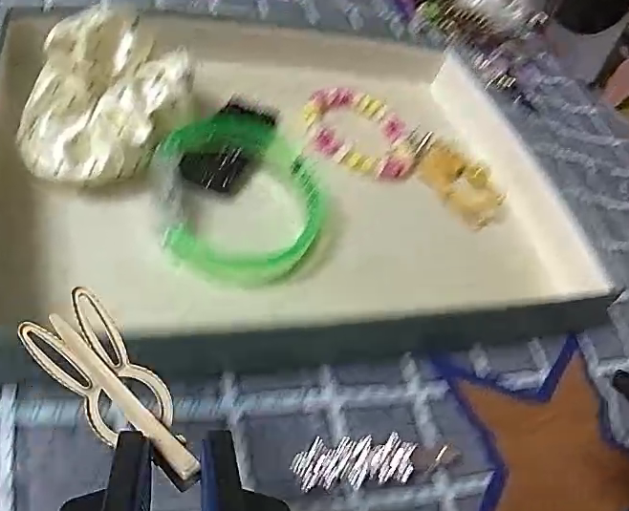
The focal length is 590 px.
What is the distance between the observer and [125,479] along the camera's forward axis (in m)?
0.090

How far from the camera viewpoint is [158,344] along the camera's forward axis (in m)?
0.179

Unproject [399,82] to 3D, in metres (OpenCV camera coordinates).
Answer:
(0.062, -0.119, 0.398)

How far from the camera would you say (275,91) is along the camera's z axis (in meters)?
0.337

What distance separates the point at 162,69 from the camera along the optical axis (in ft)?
0.856

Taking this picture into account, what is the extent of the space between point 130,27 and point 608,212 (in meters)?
0.340

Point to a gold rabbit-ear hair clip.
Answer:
[99, 367]

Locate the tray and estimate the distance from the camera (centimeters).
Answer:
[362, 329], 21.0 centimeters

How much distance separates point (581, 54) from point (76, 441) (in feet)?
7.399

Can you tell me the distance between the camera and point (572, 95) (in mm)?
526

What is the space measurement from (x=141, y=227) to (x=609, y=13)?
2171mm

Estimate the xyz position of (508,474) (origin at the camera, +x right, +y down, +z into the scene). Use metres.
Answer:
(0.084, 0.087, 0.225)

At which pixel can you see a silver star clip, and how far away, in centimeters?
(362, 462), 20.5 centimeters

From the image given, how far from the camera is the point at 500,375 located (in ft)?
0.842

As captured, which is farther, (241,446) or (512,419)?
(512,419)

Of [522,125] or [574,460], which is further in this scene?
[522,125]

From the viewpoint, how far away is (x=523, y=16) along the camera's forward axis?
518 mm

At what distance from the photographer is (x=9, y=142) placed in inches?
9.07

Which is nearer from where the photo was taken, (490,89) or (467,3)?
(490,89)
